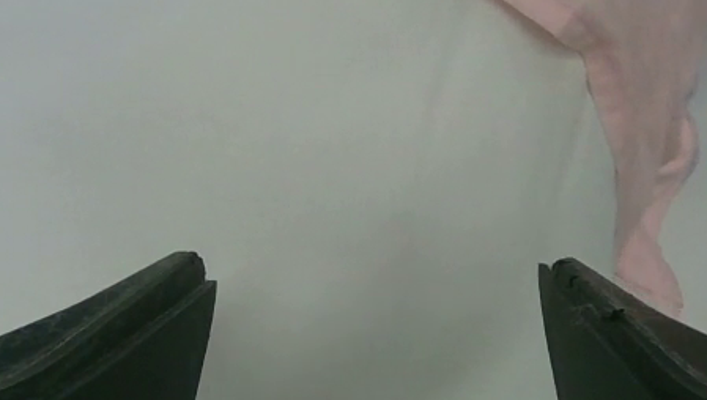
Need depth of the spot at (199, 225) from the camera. 20.1 centimetres
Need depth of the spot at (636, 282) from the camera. 32.8 centimetres
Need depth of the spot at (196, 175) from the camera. 20.3 centimetres
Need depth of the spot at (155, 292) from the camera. 12.0 centimetres
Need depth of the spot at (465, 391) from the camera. 23.5 centimetres
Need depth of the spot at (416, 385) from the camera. 22.5 centimetres
